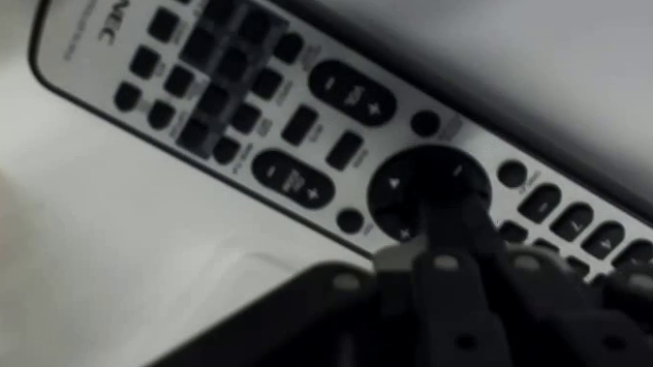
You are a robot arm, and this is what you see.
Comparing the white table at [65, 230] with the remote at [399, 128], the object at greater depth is the white table.
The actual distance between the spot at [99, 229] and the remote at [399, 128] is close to 10 centimeters.
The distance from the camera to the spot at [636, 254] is 18 centimeters.
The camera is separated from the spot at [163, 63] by 16 centimeters.
